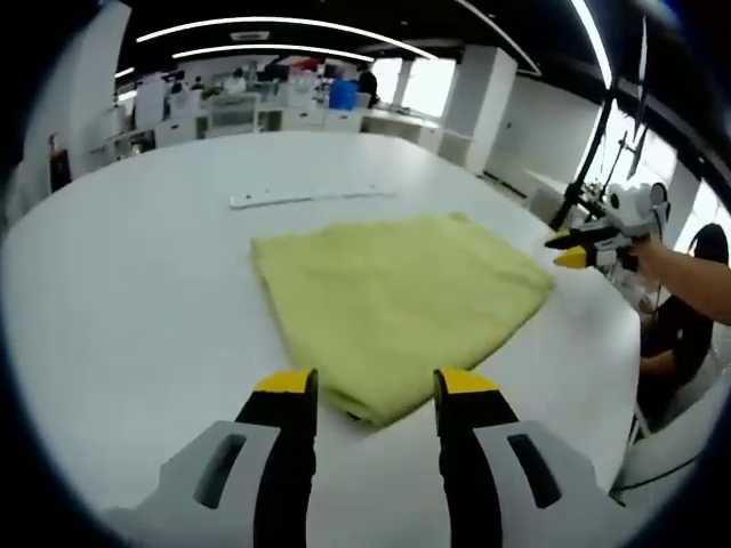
* **straight-line distance the pale strip near (x=308, y=196) to the yellow-green garment near (x=400, y=301) (cm):** 23.6
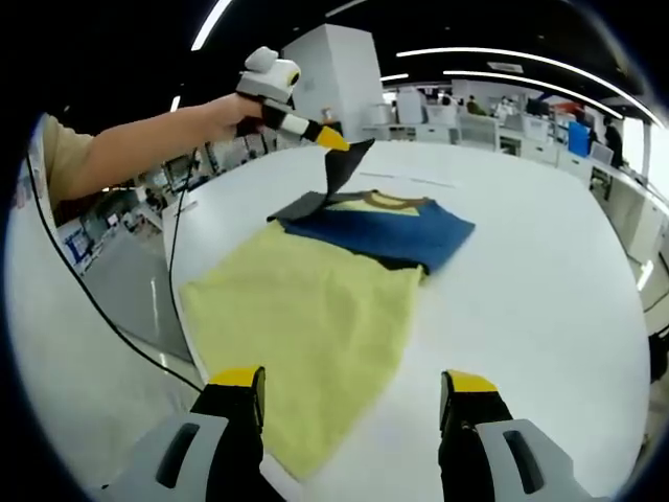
* **straight-line distance the spot at pixel (x=279, y=381) to the spot at pixel (x=366, y=326) (cm):** 9.4
